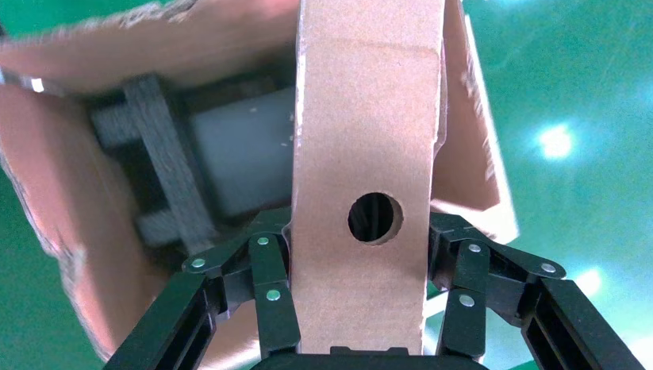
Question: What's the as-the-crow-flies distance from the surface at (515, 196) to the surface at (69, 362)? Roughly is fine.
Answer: 0.80 m.

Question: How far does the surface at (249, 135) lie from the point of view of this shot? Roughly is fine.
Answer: 0.54 m.

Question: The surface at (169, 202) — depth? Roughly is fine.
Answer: 0.43 m.

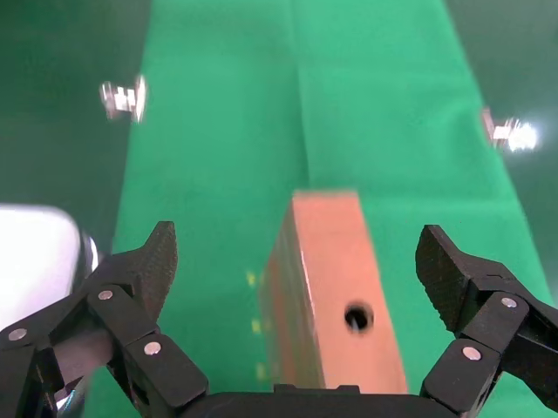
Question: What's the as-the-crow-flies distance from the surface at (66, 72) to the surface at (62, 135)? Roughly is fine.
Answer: 0.12 m.

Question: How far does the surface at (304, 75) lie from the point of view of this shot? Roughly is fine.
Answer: 0.64 m.

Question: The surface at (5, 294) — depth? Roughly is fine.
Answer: 0.47 m.

